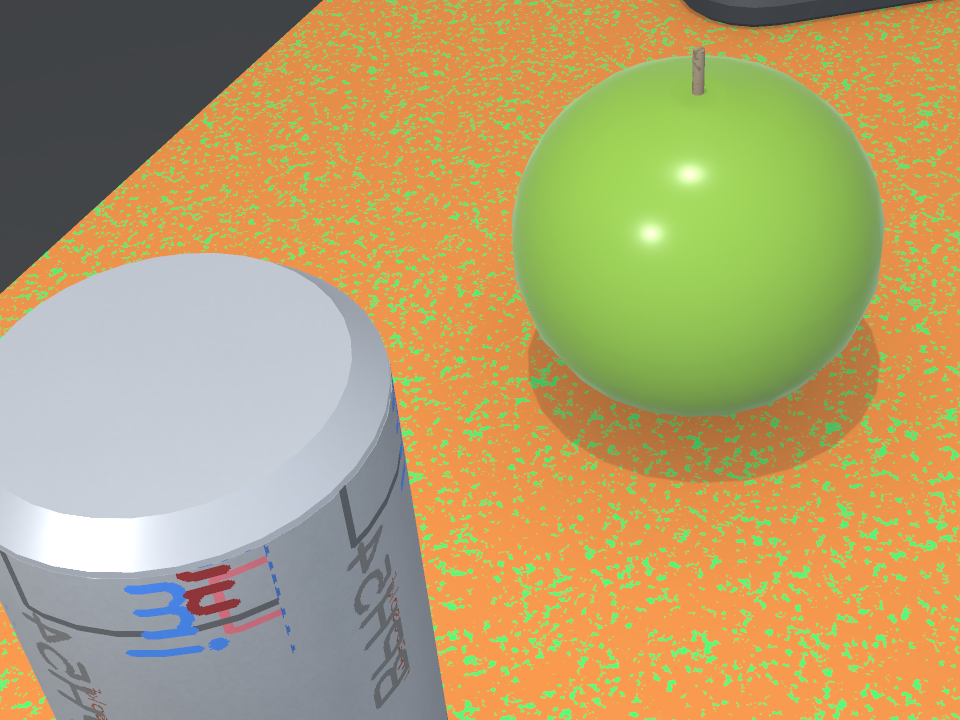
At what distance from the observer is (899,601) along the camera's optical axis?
30.7 centimetres

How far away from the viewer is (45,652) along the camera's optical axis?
17.6cm

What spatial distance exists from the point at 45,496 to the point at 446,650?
0.157 meters

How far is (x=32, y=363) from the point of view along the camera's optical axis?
178mm

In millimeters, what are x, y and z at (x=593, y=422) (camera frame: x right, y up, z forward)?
(27, -15, 352)

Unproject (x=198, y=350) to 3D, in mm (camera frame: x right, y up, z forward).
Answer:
(-33, 1, 177)

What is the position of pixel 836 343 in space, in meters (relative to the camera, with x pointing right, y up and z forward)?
(0.076, 0.004, 0.321)

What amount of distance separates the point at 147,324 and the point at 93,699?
0.045 m

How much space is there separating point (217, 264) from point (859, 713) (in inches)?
6.53

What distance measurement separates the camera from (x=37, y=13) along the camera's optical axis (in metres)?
2.058

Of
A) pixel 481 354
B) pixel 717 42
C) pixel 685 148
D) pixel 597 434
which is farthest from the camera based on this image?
pixel 717 42

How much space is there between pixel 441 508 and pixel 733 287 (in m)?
0.084

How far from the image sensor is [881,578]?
0.312 meters

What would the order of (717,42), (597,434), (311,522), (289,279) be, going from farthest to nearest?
(717,42)
(597,434)
(289,279)
(311,522)

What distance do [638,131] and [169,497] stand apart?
17.3 centimetres

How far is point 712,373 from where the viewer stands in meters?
0.311

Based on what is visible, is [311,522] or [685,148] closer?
[311,522]

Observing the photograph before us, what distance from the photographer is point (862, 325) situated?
0.369m

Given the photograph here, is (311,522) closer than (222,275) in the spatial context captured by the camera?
Yes

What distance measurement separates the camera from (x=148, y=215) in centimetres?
42.7

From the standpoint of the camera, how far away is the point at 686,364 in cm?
31.0

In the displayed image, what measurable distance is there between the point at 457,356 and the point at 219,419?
20.6 centimetres
